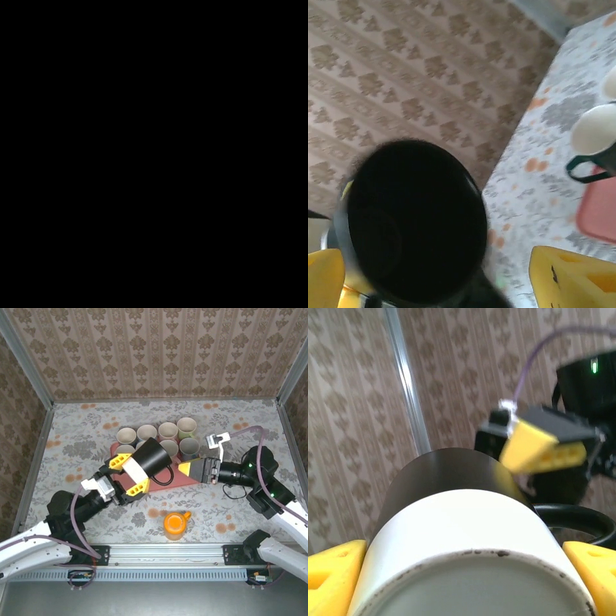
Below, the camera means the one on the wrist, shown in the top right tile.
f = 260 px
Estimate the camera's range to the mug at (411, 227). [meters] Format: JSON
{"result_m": 0.179}

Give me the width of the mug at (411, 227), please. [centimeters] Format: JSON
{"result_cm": 8.4}

